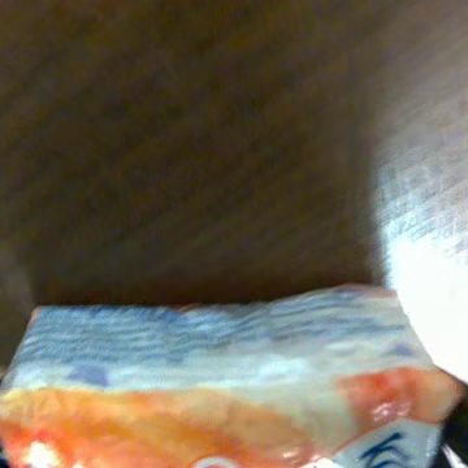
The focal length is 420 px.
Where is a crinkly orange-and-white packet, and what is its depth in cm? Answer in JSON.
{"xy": [287, 382], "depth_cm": 6.5}
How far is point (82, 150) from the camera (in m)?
0.068
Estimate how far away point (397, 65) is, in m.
0.063
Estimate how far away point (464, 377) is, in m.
0.099
